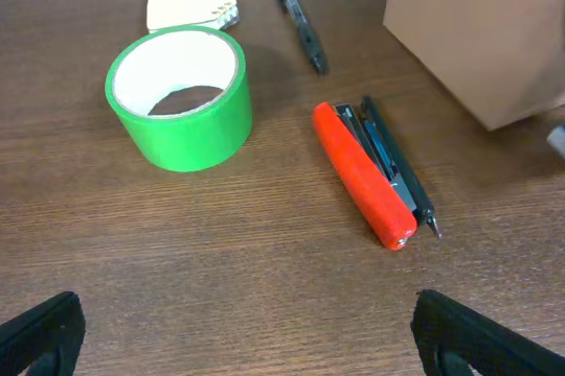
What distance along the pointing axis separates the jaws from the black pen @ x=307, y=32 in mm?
241
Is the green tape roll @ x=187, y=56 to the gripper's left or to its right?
left
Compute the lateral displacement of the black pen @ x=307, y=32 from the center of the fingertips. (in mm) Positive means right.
45
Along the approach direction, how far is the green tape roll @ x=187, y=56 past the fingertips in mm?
193
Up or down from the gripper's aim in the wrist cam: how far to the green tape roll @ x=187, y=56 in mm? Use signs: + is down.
-50
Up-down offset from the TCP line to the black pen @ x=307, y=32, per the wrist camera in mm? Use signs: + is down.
-65
